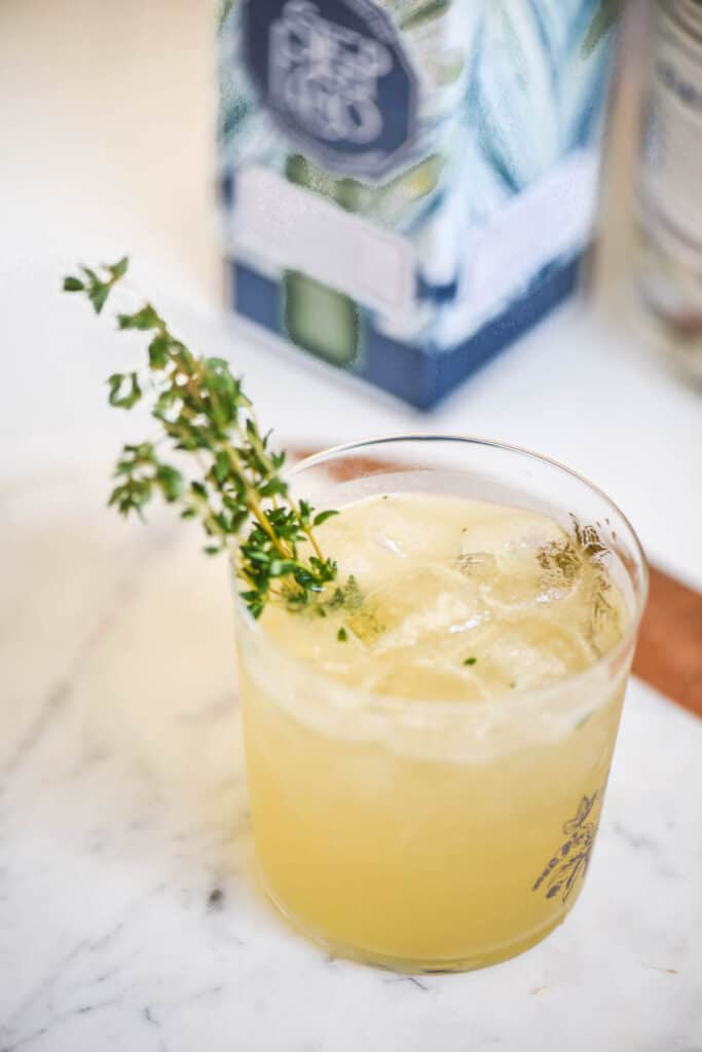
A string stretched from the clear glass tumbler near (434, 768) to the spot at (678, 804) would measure 0.107 m.
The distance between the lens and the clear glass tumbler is 0.441 m.
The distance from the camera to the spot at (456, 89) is 0.584 m.
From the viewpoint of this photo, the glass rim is 0.451 m away.
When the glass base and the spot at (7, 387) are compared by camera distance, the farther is the spot at (7, 387).
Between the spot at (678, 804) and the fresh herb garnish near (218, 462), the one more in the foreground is the fresh herb garnish near (218, 462).
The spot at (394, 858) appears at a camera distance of 0.458 m.
